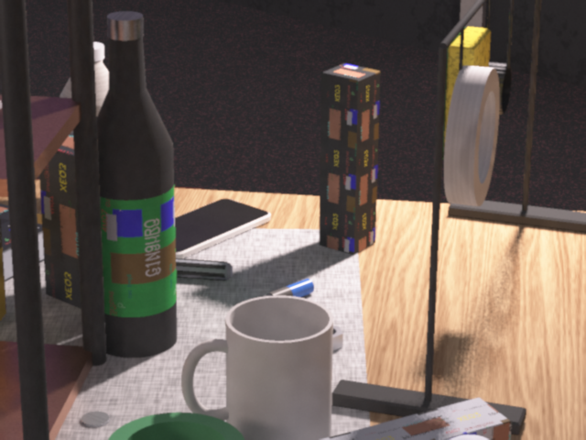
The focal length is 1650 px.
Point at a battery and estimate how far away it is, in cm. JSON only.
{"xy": [295, 290], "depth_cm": 157.0}
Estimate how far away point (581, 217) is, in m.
1.743
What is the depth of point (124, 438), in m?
1.237
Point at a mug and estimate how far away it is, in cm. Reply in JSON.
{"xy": [272, 371], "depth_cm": 126.9}
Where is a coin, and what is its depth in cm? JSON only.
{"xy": [95, 419], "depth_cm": 135.7}
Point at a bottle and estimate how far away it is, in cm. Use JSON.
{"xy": [135, 203], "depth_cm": 140.8}
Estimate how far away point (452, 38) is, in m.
1.271
